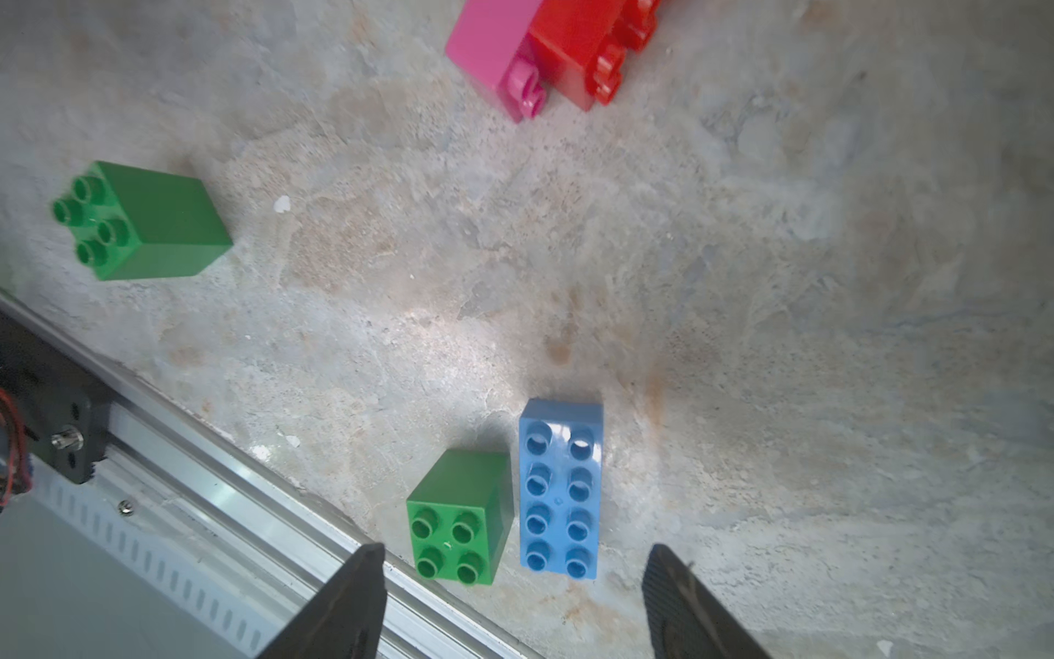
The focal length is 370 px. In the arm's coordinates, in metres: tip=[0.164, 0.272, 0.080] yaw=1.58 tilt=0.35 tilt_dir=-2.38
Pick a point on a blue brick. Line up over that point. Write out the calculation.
Blue brick: pixel (561, 491)
Where the gripper would land: (546, 462)
Gap right in the image ≈ 0.006 m
Gap up in the image ≈ -0.012 m
Image right, in the arm's axes = (cos(yaw), sin(yaw)) = (cos(1.58), sin(1.58)) = (-0.009, 1.000)
Image up, in the arm's axes = (-sin(yaw), cos(yaw)) = (-1.000, -0.009)
Move = gap right × image right + gap up × image up = 0.006 × (-0.009, 1.000) + (-0.012) × (-1.000, -0.009) = (0.012, 0.006) m
New position = tip + move = (0.164, 0.272) + (0.012, 0.006) = (0.176, 0.278) m
Length of the move = √(0.012² + 0.006²) = 0.013 m
Already lined up (within 0.02 m)? 0.013 < 0.02, so yes
